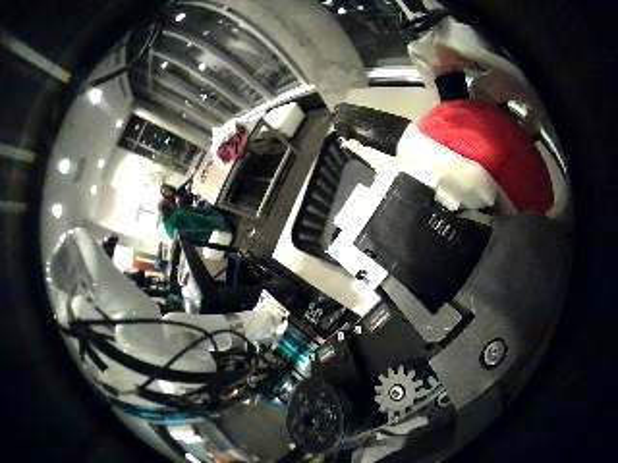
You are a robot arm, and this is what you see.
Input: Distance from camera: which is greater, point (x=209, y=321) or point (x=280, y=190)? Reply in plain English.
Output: Point (x=280, y=190) is more distant.
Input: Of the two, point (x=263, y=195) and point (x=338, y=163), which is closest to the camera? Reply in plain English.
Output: Point (x=338, y=163), it seems.
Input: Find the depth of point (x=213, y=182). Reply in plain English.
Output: Roughly 4.4 ft.
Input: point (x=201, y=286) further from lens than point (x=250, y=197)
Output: no
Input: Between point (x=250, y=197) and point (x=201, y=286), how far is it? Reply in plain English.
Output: About 5.6 ft.
